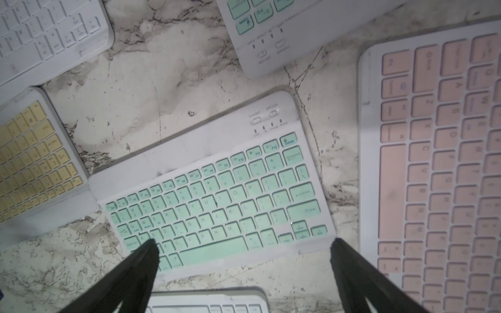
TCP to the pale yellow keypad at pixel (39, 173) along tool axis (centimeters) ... 12.7
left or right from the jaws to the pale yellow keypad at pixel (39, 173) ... left
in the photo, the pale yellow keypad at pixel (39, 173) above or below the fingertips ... above
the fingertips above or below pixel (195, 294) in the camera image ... above
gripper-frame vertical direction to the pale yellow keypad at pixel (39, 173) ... down
